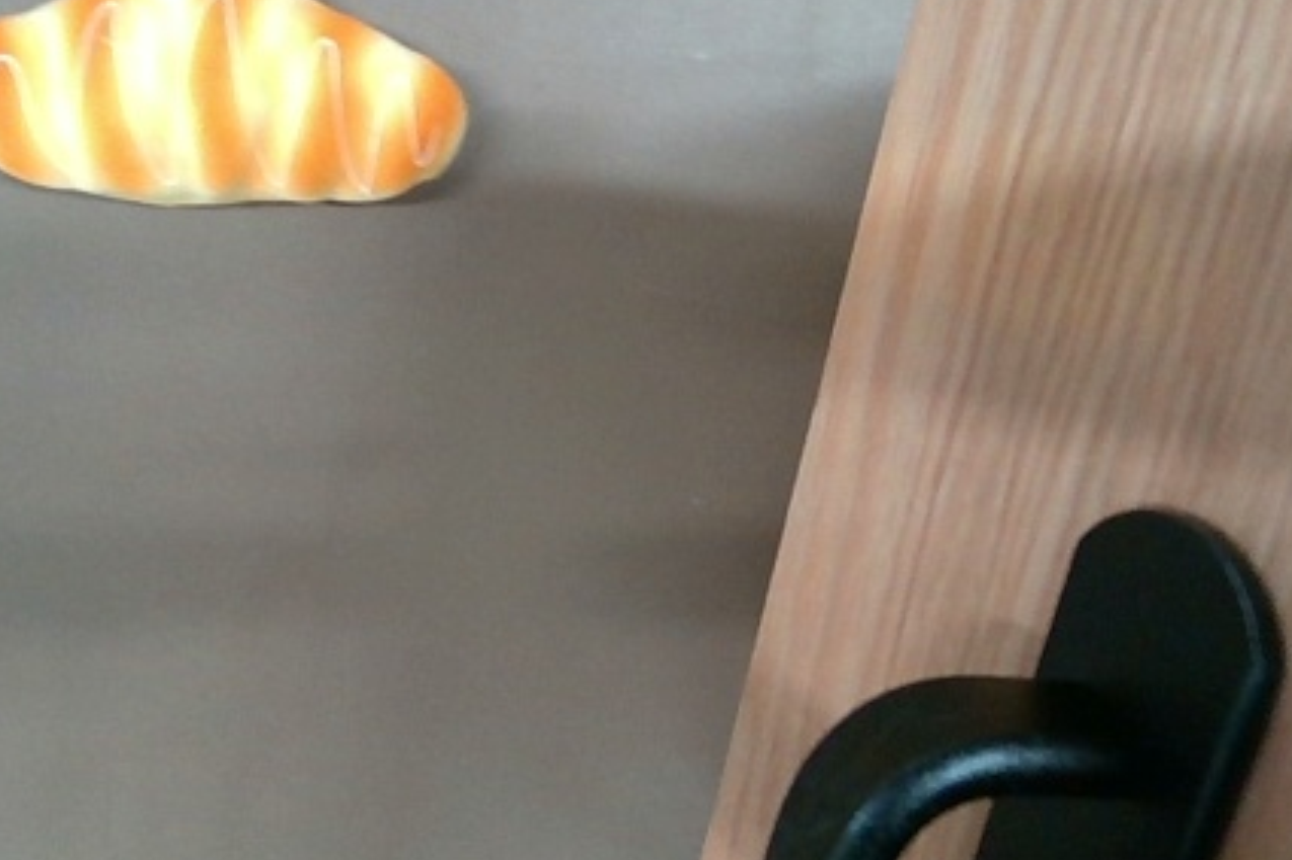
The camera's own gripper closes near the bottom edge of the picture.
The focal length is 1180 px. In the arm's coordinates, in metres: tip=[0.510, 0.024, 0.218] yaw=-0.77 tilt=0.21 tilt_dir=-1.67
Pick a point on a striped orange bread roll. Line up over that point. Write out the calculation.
Striped orange bread roll: pixel (205, 80)
Going straight down, the gripper lands at: (380, 406)
Error right in the picture ≈ -0.040 m
Error up in the picture ≈ 0.098 m
Picture right, in the arm's axes = (cos(yaw), sin(yaw)) = (cos(-0.77), sin(-0.77)) = (0.718, -0.696)
Picture up, in the arm's axes = (-sin(yaw), cos(yaw)) = (0.696, 0.718)
Move = error right × picture right + error up × picture up = -0.040 × (0.718, -0.696) + 0.098 × (0.696, 0.718) = (0.039, 0.098) m
Goal = tip + move = (0.510, 0.024) + (0.039, 0.098) = (0.549, 0.122) m
Distance to move = √(0.039² + 0.098²) = 0.105 m
Already lined up (within 0.02 m)? 0.105 ≥ 0.02, so no
